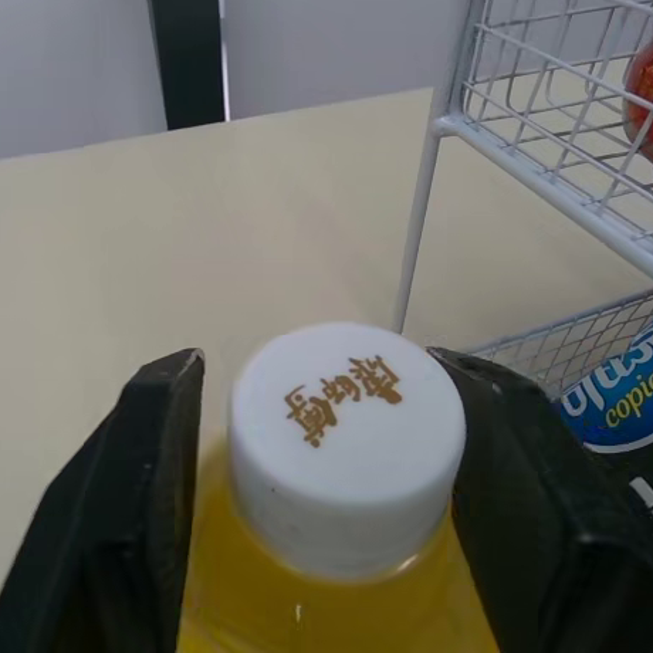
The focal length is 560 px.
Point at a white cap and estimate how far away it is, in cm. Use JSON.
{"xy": [345, 433], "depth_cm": 6.9}
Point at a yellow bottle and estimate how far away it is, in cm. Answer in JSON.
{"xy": [327, 550], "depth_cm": 6.9}
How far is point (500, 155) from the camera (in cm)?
15.5
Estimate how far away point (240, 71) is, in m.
0.622
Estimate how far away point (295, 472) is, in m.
0.066
